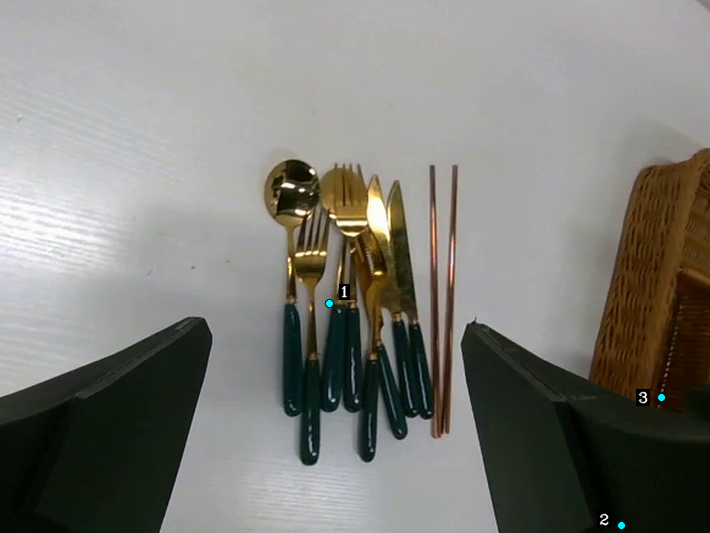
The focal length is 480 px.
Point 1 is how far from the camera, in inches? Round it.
14 inches.

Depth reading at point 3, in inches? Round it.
20 inches.

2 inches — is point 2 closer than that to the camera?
No.

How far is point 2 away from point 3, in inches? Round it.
21 inches.

